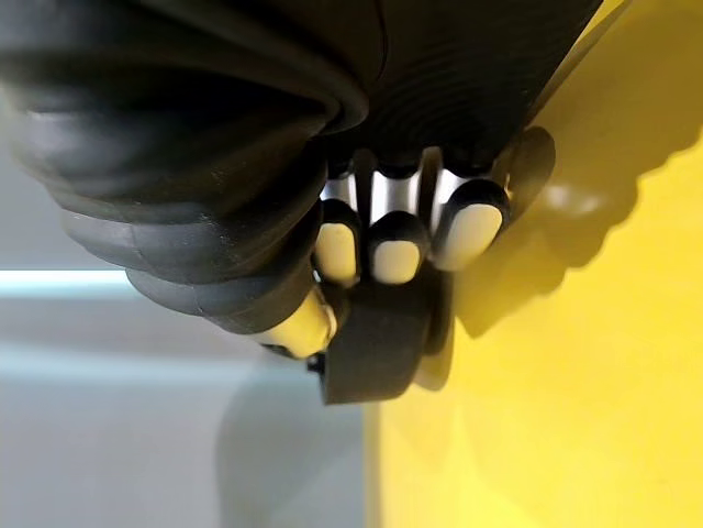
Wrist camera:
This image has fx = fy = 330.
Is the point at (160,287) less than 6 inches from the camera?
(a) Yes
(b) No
a
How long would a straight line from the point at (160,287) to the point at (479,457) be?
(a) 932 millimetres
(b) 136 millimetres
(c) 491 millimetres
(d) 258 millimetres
b
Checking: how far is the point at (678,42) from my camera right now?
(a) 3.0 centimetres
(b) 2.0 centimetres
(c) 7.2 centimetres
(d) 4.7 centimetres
c
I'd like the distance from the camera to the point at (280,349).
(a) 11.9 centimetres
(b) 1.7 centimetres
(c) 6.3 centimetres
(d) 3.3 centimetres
a
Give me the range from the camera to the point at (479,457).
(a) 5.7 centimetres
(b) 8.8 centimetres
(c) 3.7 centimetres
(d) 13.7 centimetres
d
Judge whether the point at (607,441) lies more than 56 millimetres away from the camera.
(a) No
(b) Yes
b
